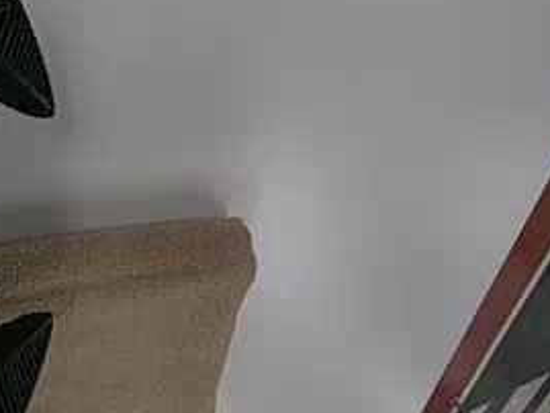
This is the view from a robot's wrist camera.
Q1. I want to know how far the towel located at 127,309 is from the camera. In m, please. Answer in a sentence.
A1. The camera is separated from the towel located at 127,309 by 0.254 m.

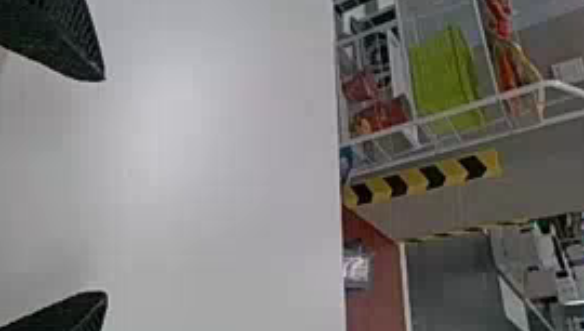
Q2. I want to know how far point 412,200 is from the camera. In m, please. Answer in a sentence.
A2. The camera is separated from point 412,200 by 2.506 m.

